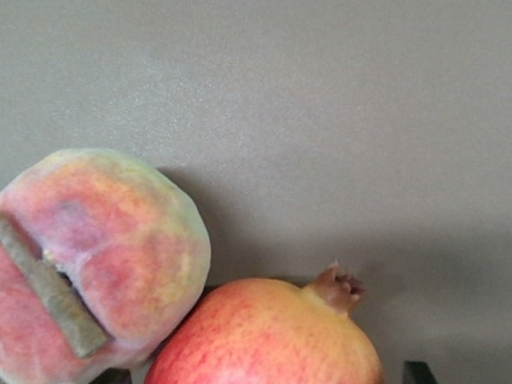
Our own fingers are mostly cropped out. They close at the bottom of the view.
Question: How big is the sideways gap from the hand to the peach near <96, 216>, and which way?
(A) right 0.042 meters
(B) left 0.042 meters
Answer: (B) left 0.042 meters

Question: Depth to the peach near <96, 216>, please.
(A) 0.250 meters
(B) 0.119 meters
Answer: (B) 0.119 meters

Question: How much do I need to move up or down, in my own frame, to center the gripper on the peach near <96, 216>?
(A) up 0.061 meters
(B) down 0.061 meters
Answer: (A) up 0.061 meters

